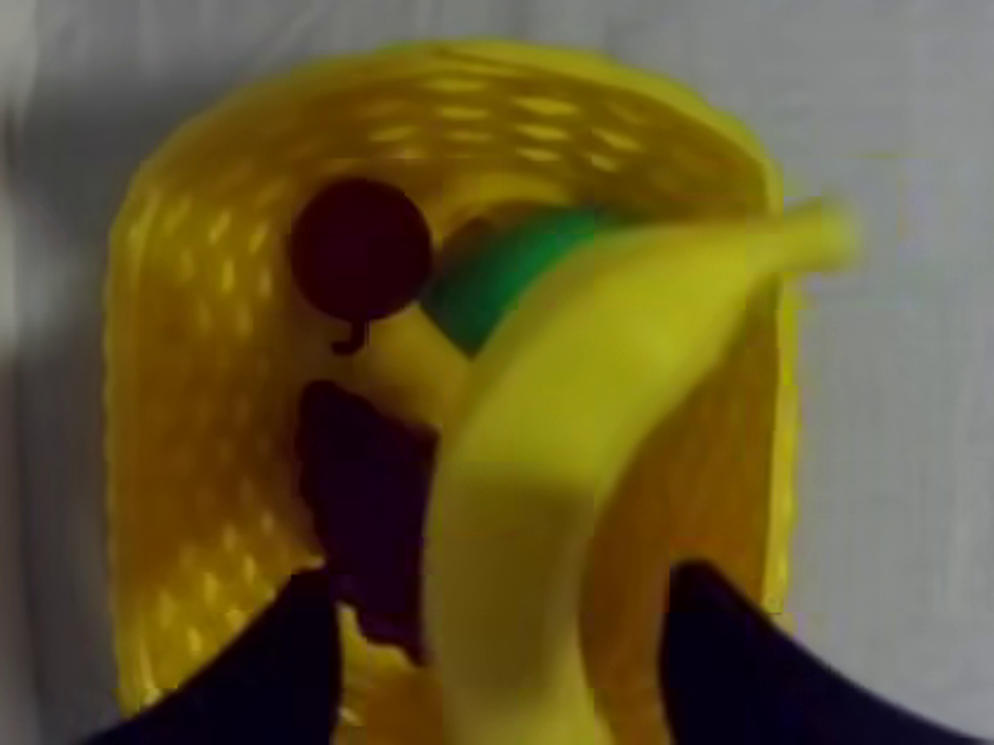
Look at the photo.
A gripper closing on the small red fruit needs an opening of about 4.9 cm.
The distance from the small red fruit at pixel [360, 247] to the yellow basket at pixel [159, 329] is 7.4 cm.
